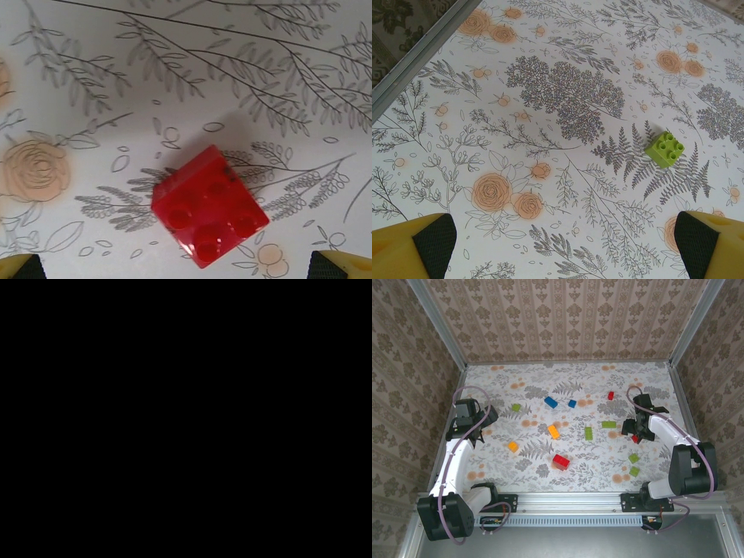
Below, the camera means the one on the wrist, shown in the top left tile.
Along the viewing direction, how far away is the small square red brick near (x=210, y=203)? About 12.0 centimetres.
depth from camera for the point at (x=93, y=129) About 13.1 centimetres.
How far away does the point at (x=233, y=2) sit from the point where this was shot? About 12.3 centimetres.
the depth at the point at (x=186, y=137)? About 13.3 centimetres.
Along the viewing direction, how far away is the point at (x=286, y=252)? About 14.6 centimetres.
